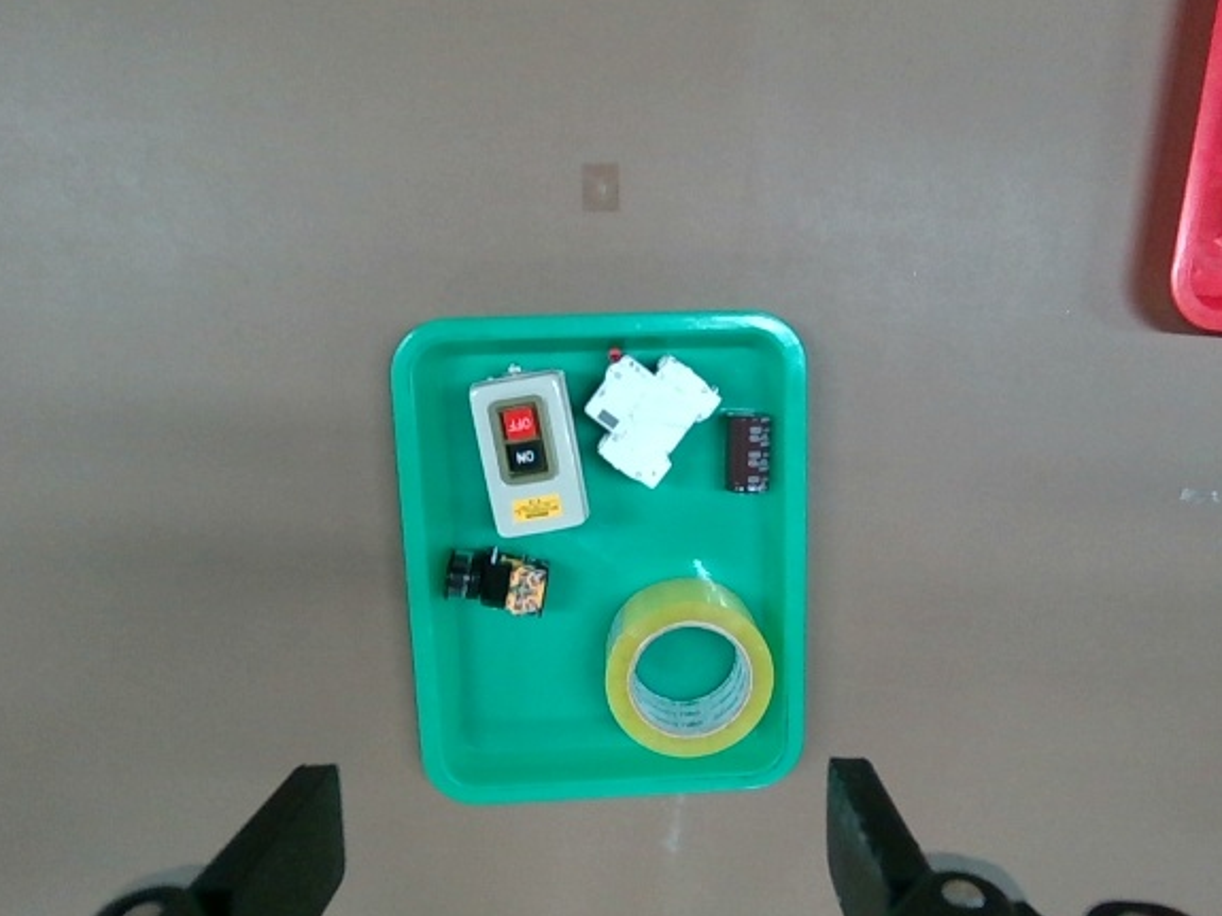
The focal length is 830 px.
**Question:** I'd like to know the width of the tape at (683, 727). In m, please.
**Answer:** 0.109 m

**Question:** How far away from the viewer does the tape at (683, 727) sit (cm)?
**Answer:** 55.7 cm

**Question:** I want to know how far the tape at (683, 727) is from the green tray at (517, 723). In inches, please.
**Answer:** 4.8 in

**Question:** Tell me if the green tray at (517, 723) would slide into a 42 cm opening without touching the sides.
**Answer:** yes

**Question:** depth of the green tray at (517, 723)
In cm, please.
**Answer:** 59.2 cm

